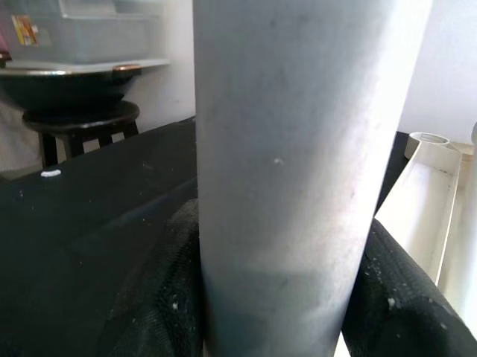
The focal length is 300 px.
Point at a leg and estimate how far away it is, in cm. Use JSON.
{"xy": [298, 149], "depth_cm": 5.0}
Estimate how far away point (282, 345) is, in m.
0.061
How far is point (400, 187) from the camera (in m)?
0.353
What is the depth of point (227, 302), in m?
0.062
